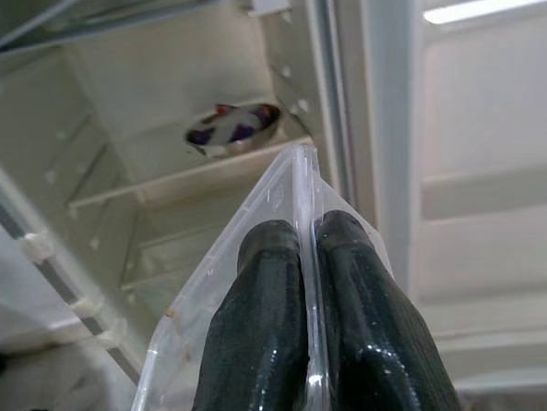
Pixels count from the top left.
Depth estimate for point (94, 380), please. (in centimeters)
105.7 centimeters.

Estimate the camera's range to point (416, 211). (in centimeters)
35.8 centimeters.

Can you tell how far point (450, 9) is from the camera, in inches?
10.7 inches.

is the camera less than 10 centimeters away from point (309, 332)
Yes.

